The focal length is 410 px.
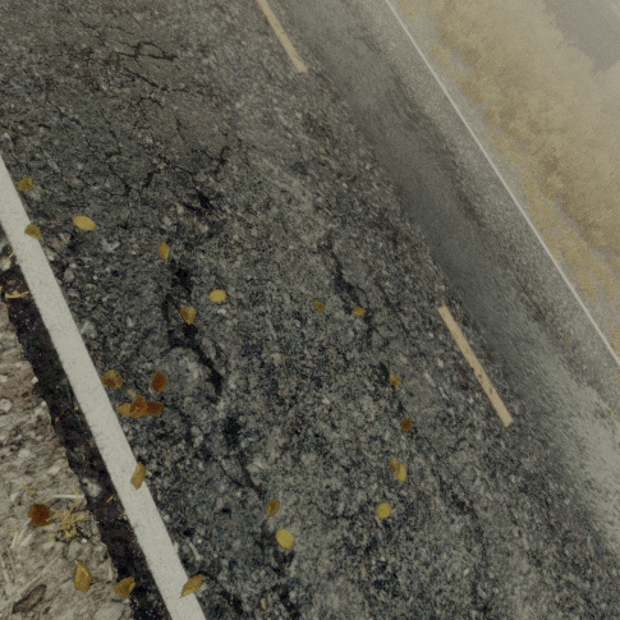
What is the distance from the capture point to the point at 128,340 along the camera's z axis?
301cm

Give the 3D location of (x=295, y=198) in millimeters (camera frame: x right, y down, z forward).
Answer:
(-149, -1184, 4297)

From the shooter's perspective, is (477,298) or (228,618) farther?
(477,298)

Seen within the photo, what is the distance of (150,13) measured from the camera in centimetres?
426

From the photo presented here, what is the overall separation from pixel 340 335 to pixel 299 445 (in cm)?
110

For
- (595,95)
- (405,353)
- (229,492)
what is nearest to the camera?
(229,492)

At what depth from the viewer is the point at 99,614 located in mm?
2493

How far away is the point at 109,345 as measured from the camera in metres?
2.94

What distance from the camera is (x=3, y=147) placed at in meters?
3.08

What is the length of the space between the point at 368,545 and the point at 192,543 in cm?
140

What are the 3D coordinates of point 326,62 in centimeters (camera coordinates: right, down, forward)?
(23, -346, 559)

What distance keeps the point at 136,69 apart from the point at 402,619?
17.5ft

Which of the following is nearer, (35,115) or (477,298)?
(35,115)

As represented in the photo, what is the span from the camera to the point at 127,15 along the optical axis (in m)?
4.09

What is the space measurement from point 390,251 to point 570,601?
3.97 meters

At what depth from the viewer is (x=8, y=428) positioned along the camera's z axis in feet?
8.52

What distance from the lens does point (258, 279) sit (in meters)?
3.72

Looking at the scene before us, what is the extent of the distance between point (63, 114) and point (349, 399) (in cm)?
347

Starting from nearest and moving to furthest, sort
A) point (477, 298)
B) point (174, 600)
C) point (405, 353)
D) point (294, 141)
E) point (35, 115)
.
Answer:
point (174, 600) → point (35, 115) → point (405, 353) → point (294, 141) → point (477, 298)

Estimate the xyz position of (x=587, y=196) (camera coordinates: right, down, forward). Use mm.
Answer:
(5694, -2349, 8321)

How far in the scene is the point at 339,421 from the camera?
359 cm

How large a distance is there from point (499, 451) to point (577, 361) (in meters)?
2.64

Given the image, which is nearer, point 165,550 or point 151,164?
point 165,550
